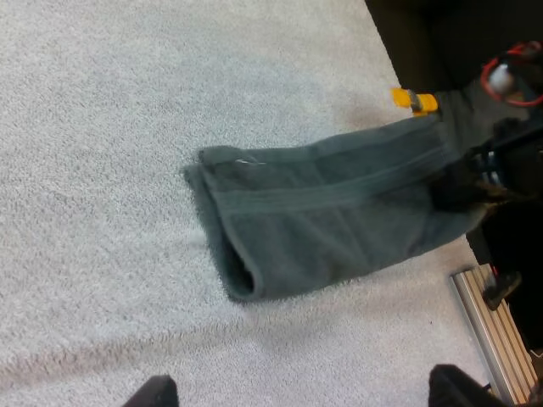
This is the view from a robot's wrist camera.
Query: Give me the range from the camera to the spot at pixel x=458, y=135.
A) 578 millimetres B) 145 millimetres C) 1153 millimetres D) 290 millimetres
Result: C
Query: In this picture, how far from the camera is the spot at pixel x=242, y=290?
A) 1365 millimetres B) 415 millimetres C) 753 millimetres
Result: B
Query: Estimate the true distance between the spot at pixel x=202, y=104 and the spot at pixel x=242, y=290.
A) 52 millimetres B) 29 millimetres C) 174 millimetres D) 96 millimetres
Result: C
